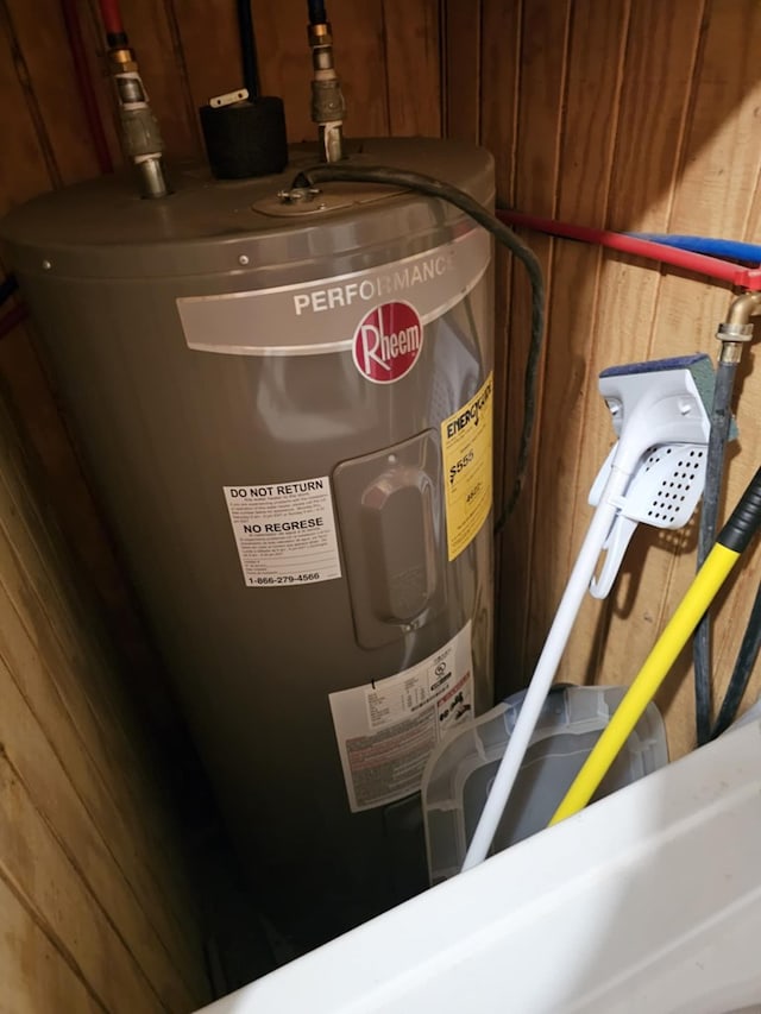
Measured point to point, the white specification label near column 401, row 723 and the white mop handle near column 545, row 668 are 0.20 m apart.
Comparing how far the yellow broom handle near column 649, row 678 and the plastic storage bin are from the camera, the nearer is the yellow broom handle.
The estimate for the length of the white specification label near column 401, row 723 is 0.27 m.
